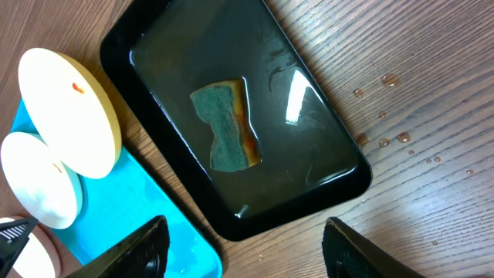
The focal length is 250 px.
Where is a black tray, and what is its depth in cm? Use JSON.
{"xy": [182, 45], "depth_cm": 27.8}
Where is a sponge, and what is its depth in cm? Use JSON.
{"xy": [218, 100], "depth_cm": 25.5}
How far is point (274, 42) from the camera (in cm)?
24.2
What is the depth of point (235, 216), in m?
0.323
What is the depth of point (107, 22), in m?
0.311
